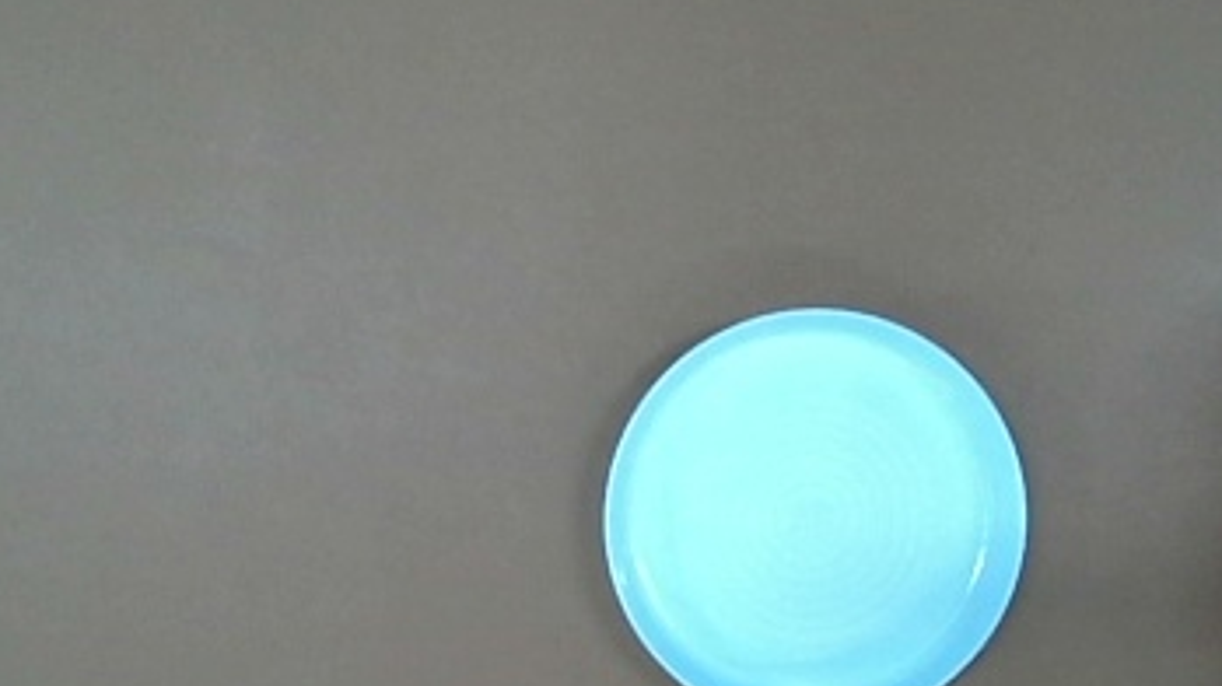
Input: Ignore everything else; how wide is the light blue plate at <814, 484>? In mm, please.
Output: 185mm
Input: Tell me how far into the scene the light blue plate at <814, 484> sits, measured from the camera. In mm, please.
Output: 611mm
